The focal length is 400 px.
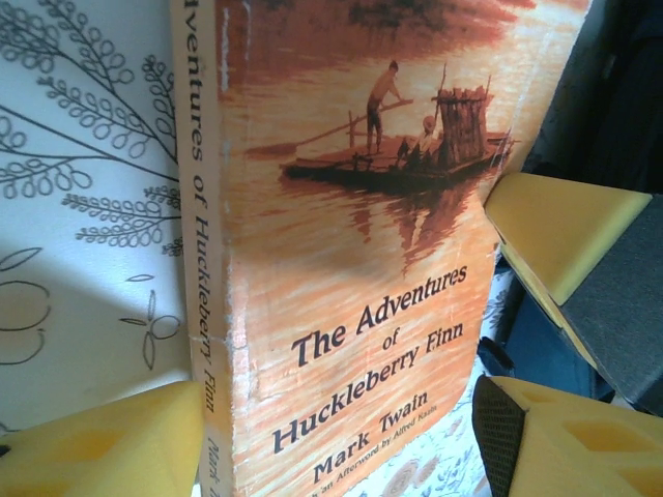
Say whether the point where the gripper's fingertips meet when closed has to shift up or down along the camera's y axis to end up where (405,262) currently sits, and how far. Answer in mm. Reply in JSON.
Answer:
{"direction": "up", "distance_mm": 31}

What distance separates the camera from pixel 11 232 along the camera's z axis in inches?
2.59

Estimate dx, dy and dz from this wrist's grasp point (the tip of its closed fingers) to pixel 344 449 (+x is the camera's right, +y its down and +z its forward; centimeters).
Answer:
(0.1, 2.6, 2.8)

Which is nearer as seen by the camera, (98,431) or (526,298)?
(98,431)

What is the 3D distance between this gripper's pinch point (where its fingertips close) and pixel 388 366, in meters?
0.032

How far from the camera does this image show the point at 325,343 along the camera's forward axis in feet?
0.312

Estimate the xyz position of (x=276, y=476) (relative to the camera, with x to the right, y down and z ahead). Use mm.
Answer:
(-15, 58, 102)

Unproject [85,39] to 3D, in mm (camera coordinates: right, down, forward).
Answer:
(-39, -33, 62)

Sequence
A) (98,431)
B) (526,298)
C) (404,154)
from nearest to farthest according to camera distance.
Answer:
1. (98,431)
2. (404,154)
3. (526,298)

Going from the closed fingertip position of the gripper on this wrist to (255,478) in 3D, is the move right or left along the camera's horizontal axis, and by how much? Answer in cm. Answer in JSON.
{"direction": "left", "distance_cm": 2.1}

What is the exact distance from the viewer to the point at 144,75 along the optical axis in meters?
0.069

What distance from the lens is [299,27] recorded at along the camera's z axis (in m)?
0.061

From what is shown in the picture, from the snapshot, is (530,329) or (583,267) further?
(530,329)

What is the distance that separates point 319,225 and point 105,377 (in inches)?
2.28

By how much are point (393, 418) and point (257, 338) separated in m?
0.081

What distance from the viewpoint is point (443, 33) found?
0.082 metres

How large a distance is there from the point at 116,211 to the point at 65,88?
2.2cm

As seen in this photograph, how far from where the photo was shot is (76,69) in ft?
0.206

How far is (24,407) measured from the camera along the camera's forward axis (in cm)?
7.8

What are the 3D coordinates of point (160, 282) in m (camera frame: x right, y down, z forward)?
(-0.038, 0.007, 0.087)

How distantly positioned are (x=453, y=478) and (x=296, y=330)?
1.083 ft

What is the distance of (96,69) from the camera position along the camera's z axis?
6.4 centimetres

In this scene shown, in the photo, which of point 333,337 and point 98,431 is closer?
point 98,431

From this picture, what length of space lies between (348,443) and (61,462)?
0.081 meters

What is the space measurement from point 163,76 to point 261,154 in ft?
0.081

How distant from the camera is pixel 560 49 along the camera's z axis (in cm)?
11.5

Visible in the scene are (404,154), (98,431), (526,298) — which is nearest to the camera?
(98,431)
